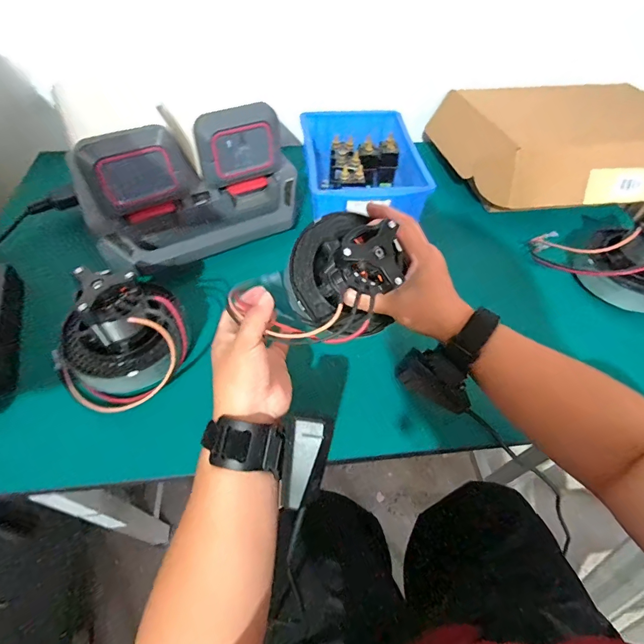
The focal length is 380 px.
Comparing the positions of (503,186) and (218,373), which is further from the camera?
(503,186)

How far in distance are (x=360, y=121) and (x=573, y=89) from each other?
45.6cm

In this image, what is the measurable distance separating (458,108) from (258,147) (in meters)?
0.393

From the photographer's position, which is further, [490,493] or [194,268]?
[490,493]

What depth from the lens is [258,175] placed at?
52.1 cm

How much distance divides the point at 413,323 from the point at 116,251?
369 millimetres

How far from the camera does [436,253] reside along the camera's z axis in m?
0.343

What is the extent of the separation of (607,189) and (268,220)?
1.707ft

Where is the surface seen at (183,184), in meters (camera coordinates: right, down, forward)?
(-0.180, -0.178, 0.493)

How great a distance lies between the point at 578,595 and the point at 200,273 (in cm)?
66.0

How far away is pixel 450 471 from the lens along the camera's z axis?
1.070 meters

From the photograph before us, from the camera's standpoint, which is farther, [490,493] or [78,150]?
[490,493]

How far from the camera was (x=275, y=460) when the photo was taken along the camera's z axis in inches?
11.40

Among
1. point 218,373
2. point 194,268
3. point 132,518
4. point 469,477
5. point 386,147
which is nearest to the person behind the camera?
point 218,373

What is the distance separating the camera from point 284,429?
0.958 feet

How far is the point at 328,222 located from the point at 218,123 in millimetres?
208

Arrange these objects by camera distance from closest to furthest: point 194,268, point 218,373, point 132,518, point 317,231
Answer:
point 218,373
point 317,231
point 194,268
point 132,518

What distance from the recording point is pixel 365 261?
0.318 m

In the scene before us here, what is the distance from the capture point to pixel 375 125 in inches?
26.24

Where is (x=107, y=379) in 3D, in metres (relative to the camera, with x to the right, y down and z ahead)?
(-0.215, 0.058, 0.380)

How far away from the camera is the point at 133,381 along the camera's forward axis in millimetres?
381

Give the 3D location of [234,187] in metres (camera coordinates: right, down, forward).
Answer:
(-0.122, -0.188, 0.528)

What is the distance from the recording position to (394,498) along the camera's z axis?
3.459 feet
